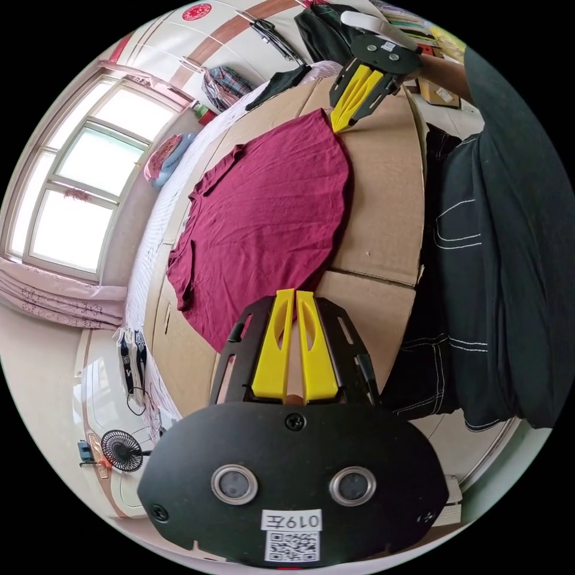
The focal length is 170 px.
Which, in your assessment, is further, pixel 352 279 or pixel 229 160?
pixel 229 160

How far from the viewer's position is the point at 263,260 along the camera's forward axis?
31.2cm

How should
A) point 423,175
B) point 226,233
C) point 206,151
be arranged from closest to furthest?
point 423,175 < point 226,233 < point 206,151

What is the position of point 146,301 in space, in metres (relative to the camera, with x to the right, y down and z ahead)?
(-1.102, 0.084, 1.008)

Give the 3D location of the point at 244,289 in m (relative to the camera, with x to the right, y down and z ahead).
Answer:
(-0.091, -0.002, 0.326)

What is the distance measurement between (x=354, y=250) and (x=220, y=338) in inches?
12.47

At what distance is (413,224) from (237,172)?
51.6cm

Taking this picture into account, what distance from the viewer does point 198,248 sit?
49.2 cm

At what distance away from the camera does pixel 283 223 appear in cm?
30.5

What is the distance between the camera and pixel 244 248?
1.142 feet

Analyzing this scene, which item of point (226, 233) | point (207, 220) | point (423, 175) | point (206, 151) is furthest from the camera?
point (206, 151)

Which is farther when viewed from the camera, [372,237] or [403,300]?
[372,237]

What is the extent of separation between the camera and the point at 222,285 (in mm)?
372

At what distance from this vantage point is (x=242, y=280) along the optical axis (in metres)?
0.335

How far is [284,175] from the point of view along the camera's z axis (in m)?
0.324

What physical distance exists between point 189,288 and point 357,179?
516 millimetres

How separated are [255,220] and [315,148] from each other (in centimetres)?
21.4

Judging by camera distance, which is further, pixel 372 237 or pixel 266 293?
pixel 266 293

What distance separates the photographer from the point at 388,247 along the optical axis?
212 millimetres

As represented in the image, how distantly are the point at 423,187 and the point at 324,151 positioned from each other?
21.0 cm

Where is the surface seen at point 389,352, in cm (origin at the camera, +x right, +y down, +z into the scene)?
(12.9, 8.1, 19.0)

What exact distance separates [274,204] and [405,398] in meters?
0.437

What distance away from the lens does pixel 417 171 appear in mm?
187
